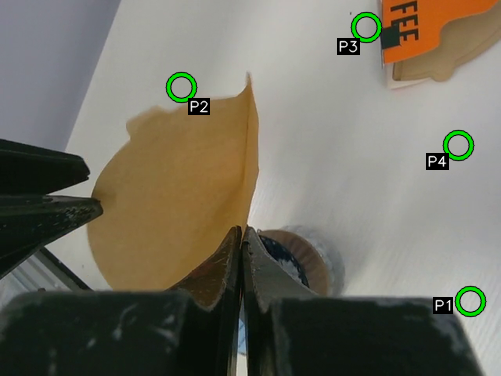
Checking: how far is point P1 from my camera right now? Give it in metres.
0.31 meters

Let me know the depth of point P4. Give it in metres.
0.32 meters

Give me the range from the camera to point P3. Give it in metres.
0.37 meters

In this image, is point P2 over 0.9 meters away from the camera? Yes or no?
No

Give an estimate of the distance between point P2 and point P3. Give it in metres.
0.28 meters

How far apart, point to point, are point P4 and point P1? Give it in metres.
0.16 meters

